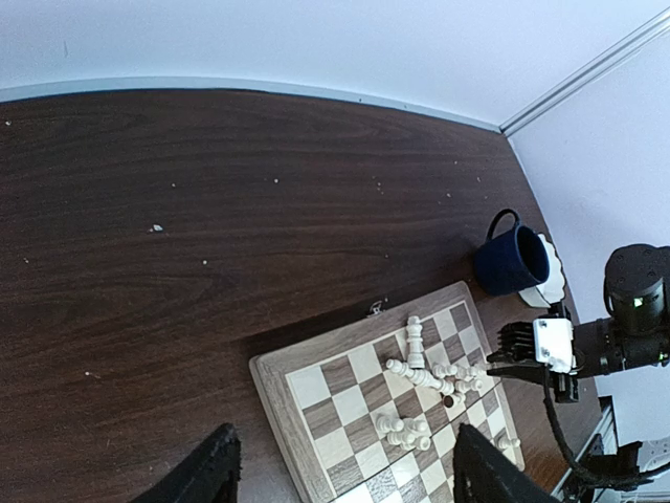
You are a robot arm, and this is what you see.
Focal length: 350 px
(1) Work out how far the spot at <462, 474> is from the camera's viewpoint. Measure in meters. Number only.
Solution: 0.082
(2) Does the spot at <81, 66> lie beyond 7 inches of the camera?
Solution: Yes
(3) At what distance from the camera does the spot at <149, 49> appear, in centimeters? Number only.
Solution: 30.4
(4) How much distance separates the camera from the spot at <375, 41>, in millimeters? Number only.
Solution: 419
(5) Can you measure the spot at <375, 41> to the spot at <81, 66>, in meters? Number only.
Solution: 0.374
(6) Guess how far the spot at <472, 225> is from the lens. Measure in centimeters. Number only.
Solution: 53.0
